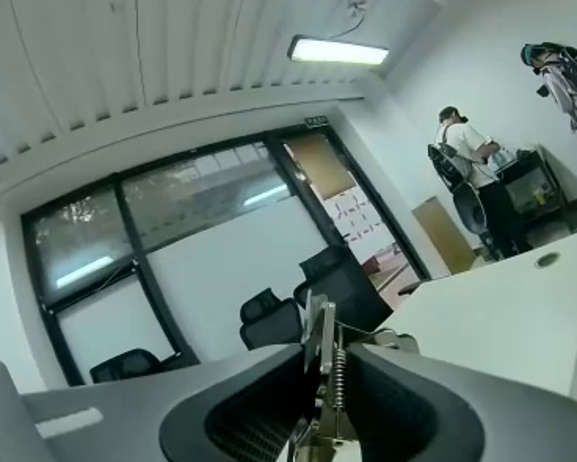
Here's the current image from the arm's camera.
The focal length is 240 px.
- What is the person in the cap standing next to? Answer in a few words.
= A dark stand or cabinet by the wall
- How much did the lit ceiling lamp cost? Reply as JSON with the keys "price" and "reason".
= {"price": null, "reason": "The photo doesn't show what the lamp cost, so I can't tell."}
- Range to the table @ [510, 303]? [m] No need to be exact. Number only.
= 0.4
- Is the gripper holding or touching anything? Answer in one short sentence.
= No, the gripper doesn't appear to be holding or touching anything.
